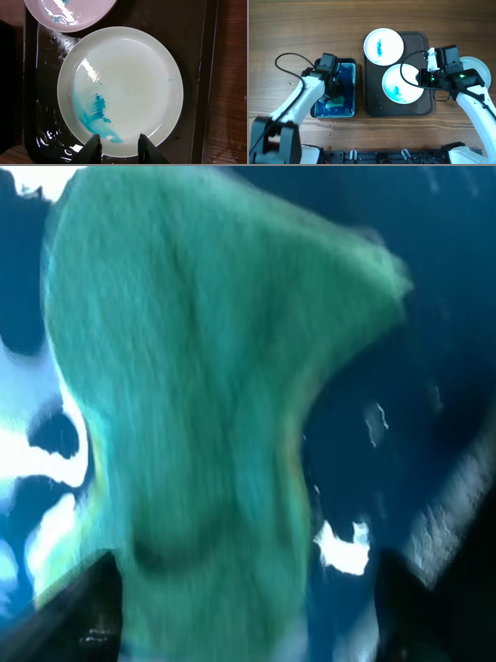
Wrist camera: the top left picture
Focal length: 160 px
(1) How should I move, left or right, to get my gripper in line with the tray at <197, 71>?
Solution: Right
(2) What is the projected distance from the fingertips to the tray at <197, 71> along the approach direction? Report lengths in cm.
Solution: Around 12.4 cm
